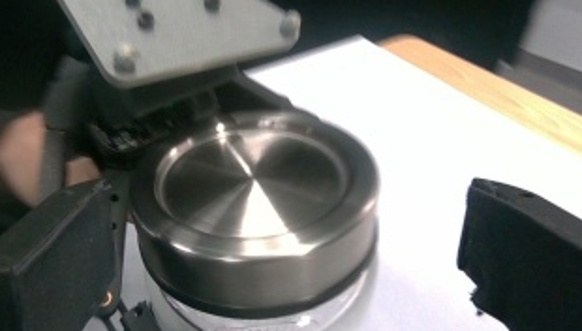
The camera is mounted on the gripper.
By my estimate, the spot at (505, 19) is 1.750 meters from the camera.
Looking through the camera, the spot at (528, 110) is about 0.524 meters away.
The range from the camera to the spot at (387, 117) is 0.490 meters.
The distance from the camera to the spot at (179, 168) is 0.120 meters.
